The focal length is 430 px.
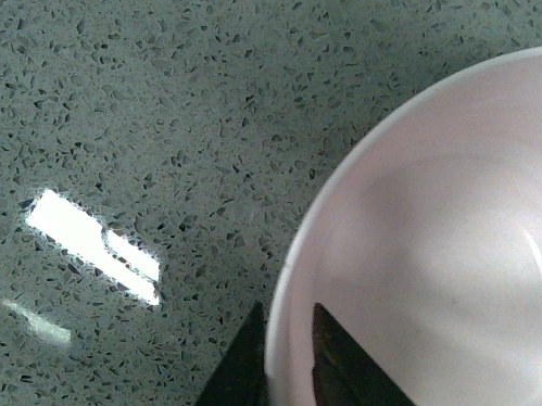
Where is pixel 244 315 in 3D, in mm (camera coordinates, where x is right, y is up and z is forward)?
(-7, -32, 121)

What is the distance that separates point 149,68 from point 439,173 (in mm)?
83

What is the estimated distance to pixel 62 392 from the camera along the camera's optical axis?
115 mm

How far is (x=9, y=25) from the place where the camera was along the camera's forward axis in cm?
11.0

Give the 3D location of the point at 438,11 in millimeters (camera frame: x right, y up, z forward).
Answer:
(46, 53, 124)

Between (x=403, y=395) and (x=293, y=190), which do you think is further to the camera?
(x=293, y=190)

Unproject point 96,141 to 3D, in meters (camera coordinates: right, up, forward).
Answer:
(-0.047, 0.016, 0.113)

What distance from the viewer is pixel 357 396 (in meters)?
0.070

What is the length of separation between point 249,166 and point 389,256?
0.046m

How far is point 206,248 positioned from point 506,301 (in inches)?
3.42

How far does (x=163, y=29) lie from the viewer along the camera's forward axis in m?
0.115

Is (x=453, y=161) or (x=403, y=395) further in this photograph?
(x=453, y=161)

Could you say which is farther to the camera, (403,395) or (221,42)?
(221,42)

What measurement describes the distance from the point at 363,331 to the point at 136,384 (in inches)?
2.57

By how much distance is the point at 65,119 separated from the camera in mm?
112

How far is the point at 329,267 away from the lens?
0.116m

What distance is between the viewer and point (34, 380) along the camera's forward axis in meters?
0.114

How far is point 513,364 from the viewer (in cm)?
12.8

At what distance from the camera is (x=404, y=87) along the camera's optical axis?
0.126m

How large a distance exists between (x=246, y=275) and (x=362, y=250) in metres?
0.032
